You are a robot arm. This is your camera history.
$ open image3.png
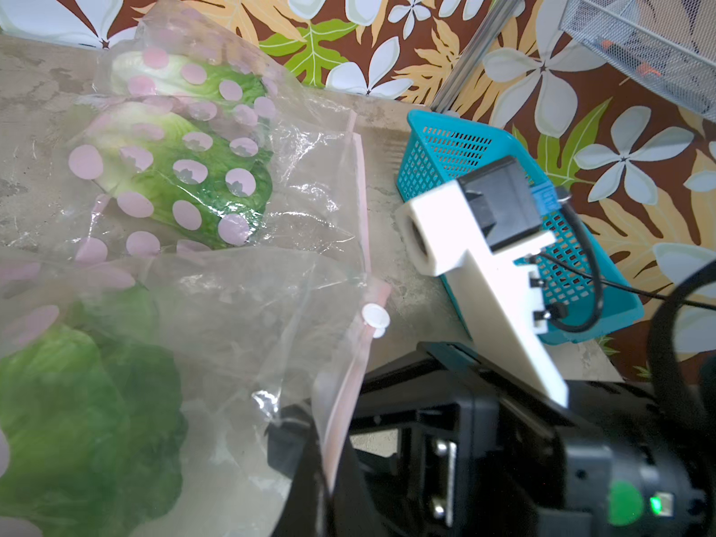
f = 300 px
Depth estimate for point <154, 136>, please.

24.1 cm.

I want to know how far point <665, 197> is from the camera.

52.4 cm.

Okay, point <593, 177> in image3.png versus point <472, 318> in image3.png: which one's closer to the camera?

Point <472, 318> in image3.png.

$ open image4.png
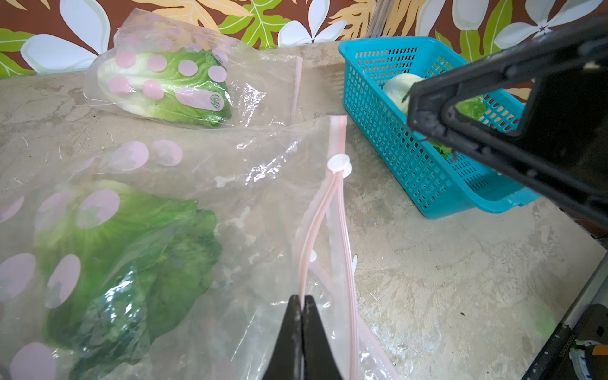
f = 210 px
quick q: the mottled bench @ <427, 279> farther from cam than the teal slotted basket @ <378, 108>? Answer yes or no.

No.

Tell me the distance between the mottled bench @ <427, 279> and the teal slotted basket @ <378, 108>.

24.5 cm.

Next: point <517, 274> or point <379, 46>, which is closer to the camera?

Point <517, 274>.

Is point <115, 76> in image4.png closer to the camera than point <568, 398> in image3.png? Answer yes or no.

No.

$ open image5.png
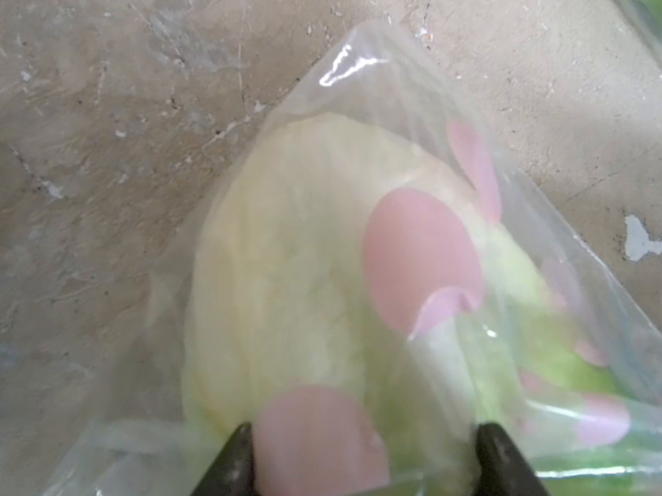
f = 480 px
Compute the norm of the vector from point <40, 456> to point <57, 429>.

0.7 cm.

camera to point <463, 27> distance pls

19.3 cm.

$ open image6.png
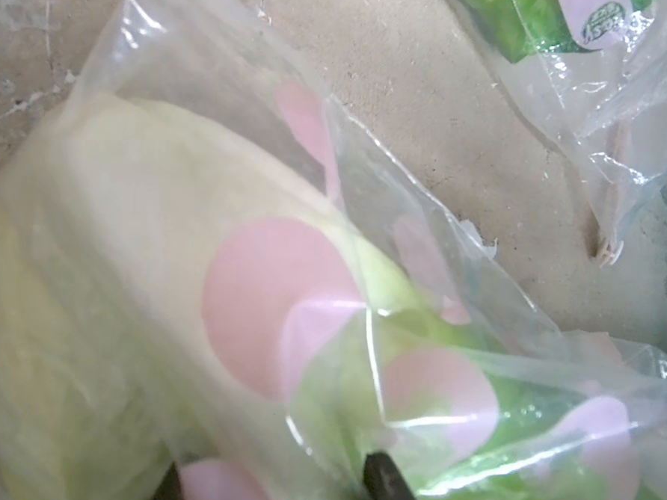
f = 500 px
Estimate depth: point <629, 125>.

28.1 cm.

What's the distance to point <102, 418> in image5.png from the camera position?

14.7 cm.

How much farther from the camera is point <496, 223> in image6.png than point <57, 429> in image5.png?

12.5 cm.

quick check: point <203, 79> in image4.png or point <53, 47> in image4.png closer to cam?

Point <203, 79> in image4.png.

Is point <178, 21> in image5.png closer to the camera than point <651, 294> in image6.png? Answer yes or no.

Yes.

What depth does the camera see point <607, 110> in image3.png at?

56.5 cm.

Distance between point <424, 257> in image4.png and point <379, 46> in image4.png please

38.2 cm.

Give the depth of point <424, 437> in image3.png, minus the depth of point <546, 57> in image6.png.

-15.0 cm.

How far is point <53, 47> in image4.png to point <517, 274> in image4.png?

86.5 cm.

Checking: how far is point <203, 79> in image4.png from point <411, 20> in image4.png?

61.8 cm.

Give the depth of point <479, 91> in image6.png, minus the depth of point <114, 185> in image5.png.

12.3 cm.

